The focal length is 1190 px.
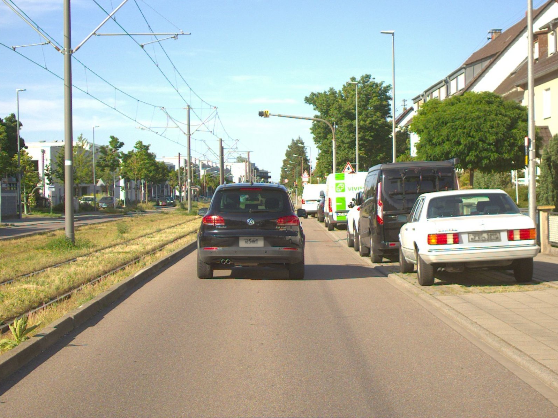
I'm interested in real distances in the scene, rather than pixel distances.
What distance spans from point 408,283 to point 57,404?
11.9 m

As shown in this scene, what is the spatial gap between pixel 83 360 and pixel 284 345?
6.74ft

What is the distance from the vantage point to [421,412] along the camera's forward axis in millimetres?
8207

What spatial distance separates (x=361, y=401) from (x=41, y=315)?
5973mm

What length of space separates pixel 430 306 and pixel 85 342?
5417 millimetres

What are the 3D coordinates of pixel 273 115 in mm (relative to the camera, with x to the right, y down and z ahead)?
(-261, -4897, 62815)

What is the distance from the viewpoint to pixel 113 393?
8.87m

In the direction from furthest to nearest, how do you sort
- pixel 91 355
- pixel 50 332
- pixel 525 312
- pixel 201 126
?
pixel 201 126 → pixel 525 312 → pixel 50 332 → pixel 91 355

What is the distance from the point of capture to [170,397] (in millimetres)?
8652

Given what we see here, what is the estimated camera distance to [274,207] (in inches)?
767

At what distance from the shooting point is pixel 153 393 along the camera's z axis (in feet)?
29.0

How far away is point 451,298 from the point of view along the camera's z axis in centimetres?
1620

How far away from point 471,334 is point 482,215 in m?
5.65

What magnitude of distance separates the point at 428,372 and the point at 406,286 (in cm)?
921

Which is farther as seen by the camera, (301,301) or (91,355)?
(301,301)

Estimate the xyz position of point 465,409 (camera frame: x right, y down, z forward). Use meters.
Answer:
(1.30, 1.39, 8.36)

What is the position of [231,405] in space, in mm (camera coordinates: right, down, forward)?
(-331, 1371, 8383)

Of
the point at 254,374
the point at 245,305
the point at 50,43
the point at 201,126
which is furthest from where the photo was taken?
the point at 201,126

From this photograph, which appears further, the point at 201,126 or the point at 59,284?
the point at 201,126

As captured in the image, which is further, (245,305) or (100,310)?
(245,305)

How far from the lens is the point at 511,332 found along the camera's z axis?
40.7 feet

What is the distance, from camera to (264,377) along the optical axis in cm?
966

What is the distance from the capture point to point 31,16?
32.6 meters
